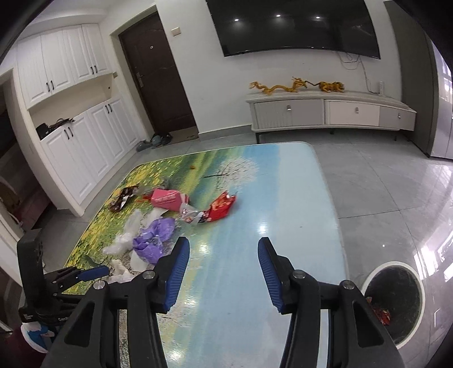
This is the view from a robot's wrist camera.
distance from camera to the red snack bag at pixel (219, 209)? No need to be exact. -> 28 centimeters
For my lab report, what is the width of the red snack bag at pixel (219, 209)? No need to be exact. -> 3 centimeters
